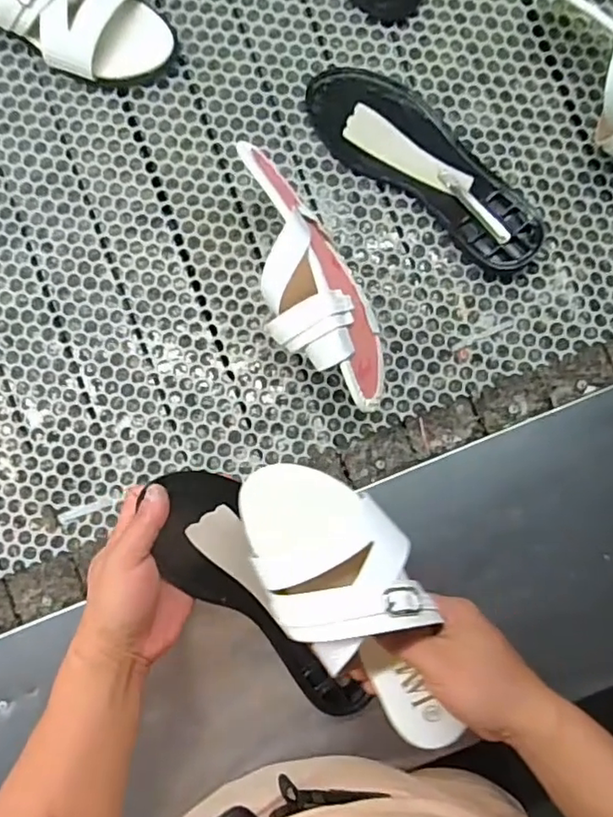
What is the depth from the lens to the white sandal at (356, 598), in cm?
39.2
